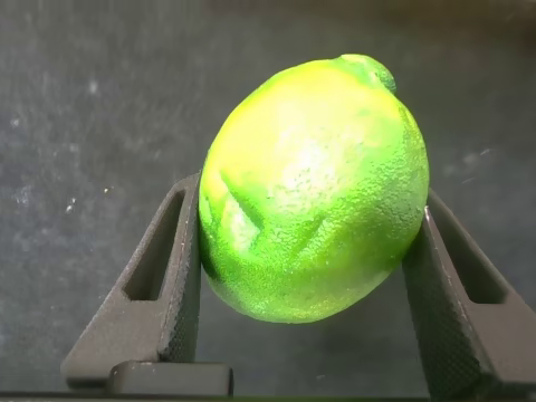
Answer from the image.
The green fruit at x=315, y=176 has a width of 6.4 centimetres.
